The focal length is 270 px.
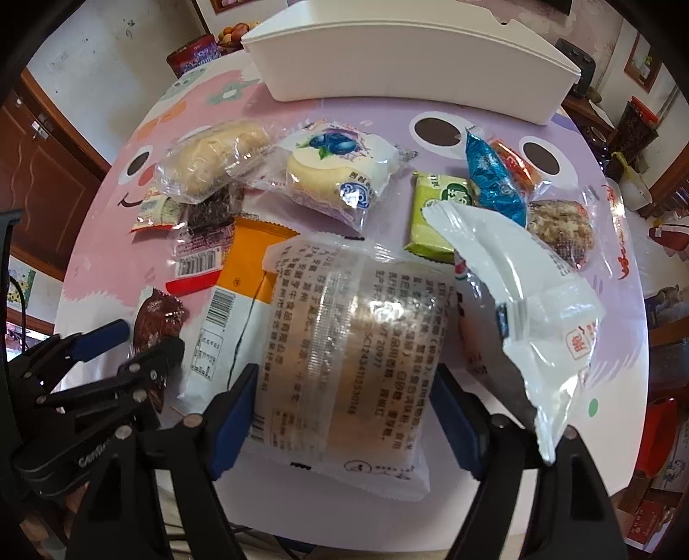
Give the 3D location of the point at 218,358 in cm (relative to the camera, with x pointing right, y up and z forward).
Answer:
(-6.6, -3.2, 12.4)

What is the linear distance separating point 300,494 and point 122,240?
0.904 feet

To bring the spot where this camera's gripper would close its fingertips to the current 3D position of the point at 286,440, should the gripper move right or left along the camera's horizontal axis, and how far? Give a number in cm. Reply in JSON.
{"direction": "left", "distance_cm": 2.5}

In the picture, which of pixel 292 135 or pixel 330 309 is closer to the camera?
pixel 330 309

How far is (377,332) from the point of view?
0.094 metres

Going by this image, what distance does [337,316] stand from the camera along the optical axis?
3.80 inches

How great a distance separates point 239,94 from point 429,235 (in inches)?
11.89

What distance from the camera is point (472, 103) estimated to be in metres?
0.178

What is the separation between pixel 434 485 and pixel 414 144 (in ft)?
0.755

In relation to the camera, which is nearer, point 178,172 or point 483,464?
point 483,464

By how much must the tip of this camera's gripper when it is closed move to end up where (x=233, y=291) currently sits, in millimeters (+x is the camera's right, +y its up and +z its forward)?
(-61, 39, 3)

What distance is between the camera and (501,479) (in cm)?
4.3

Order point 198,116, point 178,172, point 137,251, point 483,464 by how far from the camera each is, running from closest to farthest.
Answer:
point 483,464, point 178,172, point 137,251, point 198,116

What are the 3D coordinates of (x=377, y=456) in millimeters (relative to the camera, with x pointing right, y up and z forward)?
(12, -62, 88)

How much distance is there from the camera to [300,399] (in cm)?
9.3

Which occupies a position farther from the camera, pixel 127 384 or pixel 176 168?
pixel 176 168

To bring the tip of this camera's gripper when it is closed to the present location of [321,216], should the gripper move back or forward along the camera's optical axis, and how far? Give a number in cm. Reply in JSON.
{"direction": "forward", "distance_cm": 3.3}

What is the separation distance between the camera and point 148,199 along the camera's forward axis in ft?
0.594

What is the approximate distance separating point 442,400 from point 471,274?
0.052 m

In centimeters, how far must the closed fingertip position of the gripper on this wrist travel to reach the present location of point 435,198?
10.7

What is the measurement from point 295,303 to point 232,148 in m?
0.131

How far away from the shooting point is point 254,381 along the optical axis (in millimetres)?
100

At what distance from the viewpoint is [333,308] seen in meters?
0.097

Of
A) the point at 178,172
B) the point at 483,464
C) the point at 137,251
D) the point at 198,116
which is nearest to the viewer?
the point at 483,464

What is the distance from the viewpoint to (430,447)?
0.119 meters

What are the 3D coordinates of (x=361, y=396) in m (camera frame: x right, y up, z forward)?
(0.006, -0.036, 0.090)

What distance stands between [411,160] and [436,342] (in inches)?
5.51
